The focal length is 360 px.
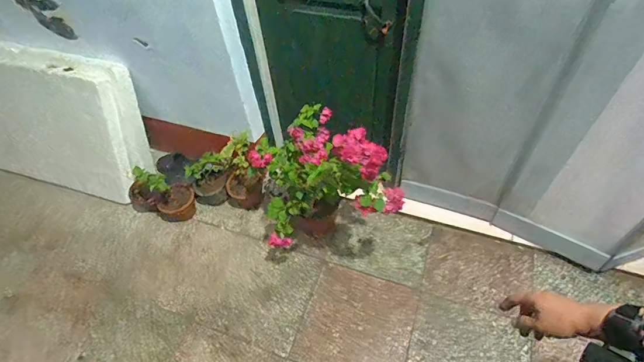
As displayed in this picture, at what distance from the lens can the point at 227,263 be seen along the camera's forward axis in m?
1.556

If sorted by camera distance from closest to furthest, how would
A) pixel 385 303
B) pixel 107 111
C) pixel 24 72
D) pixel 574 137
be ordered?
pixel 574 137
pixel 385 303
pixel 107 111
pixel 24 72

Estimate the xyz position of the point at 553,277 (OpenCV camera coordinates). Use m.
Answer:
(0.933, 0.389, 1.442)

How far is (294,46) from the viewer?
4.517ft

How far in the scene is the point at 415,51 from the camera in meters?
1.149

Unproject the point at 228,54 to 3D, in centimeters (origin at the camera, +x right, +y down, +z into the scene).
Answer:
(-34.2, -46.4, 131.3)

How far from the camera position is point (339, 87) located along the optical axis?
1.467m

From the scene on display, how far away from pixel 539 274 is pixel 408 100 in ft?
2.900

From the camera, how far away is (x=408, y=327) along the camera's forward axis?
134.1cm

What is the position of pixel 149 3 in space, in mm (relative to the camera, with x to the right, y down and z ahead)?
(-607, -627, 1263)

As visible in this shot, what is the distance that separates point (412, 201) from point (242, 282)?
2.737 feet

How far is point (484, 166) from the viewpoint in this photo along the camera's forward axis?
1.421 meters

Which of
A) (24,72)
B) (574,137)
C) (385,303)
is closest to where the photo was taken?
(574,137)

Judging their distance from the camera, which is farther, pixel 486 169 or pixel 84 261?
pixel 84 261

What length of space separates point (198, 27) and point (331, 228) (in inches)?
37.93

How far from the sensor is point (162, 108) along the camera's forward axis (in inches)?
65.48

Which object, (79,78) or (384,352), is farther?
(79,78)

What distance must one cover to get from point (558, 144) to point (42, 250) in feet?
7.662

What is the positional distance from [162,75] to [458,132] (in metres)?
1.233

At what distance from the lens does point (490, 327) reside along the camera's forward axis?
132.7 centimetres

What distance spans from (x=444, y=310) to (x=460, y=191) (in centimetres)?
49.4

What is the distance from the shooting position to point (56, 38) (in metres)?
1.570
